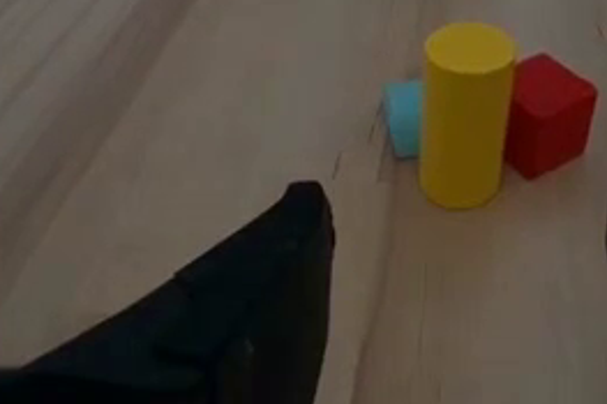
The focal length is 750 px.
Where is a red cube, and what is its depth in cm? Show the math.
Position in the image: (550, 116)
Edge pixels: (544, 173), (559, 64)
Apparent size = √((559 − 544)² + (173 − 64)²) = 110 px
True size ≈ 4.0 cm
Distance = focal length × true size ÷ apparent size = 750 × 4.0 ÷ 110 = 27.3 cm
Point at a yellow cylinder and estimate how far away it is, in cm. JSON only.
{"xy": [465, 111], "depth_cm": 23.4}
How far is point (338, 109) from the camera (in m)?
0.302
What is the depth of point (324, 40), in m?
0.341
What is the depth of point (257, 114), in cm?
30.0
